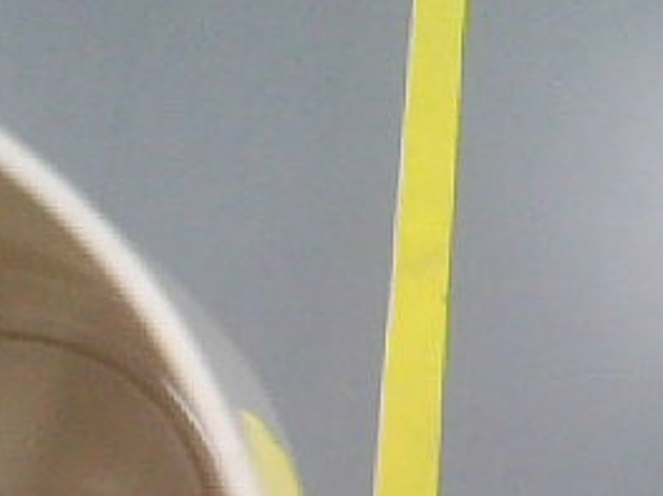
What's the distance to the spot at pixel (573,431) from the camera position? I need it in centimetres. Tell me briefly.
The depth of the spot at pixel (573,431) is 111.5 cm.

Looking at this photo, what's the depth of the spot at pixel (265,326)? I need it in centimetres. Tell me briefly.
In camera coordinates, the spot at pixel (265,326) has a depth of 117.1 cm.

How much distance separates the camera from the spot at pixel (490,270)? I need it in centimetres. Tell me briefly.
The spot at pixel (490,270) has a depth from the camera of 119.5 cm.

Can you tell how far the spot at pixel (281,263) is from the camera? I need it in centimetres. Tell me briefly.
Seen from the camera, the spot at pixel (281,263) lies at a depth of 120.3 cm.

